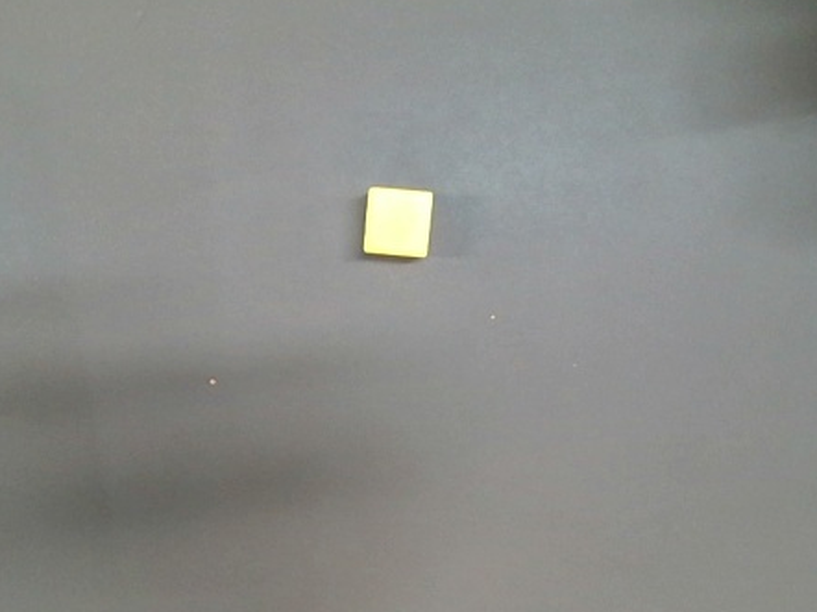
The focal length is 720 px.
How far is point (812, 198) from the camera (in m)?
0.581
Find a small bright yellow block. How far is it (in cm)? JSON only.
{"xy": [396, 213], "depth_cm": 54.3}
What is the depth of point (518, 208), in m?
0.588
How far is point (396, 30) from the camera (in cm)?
56.3
